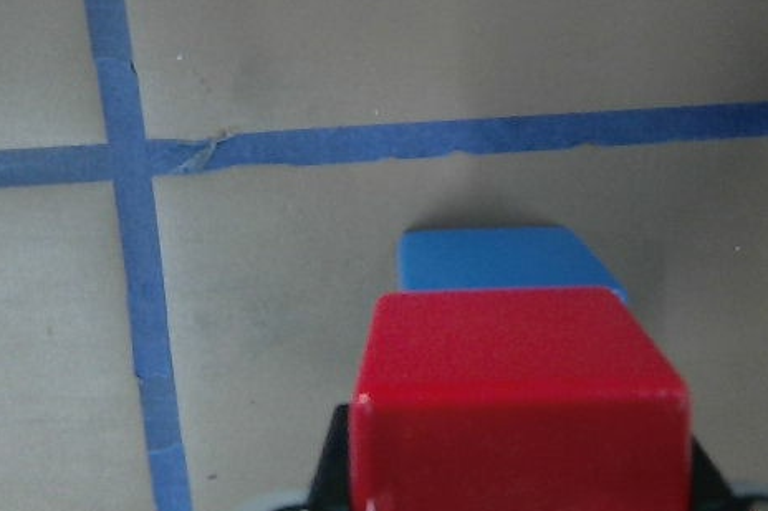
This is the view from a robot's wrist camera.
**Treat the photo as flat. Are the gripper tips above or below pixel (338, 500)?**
above

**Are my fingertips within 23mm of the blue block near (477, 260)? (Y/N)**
N

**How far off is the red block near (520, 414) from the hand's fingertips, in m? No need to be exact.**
0.05m

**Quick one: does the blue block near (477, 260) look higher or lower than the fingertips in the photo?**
higher

